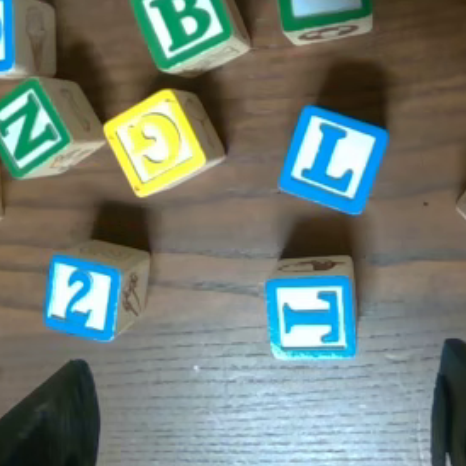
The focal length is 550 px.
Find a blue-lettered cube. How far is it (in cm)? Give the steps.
Pixel: (337, 143)
Opposite edges: (291, 146), (377, 175)
Size in pixels = sqrt((377 - 291)^2 + (175 - 146)^2) = 91 px
Actual size: about 3.0 cm
Distance from the camera = focal length * actual size / size in pixels = 550 * 3.0 / 91 = 18.1 cm
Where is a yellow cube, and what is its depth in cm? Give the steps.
Pixel: (160, 135)
Opposite edges: (143, 101), (185, 181)
Size in pixels = sqrt((185 - 143)^2 + (181 - 101)^2) = 90 px
Actual size: about 3.2 cm
Distance from the camera = focal length * actual size / size in pixels = 550 * 3.2 / 90 = 19.6 cm
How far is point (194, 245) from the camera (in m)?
0.230
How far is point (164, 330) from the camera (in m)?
0.238
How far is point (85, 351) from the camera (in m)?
0.247
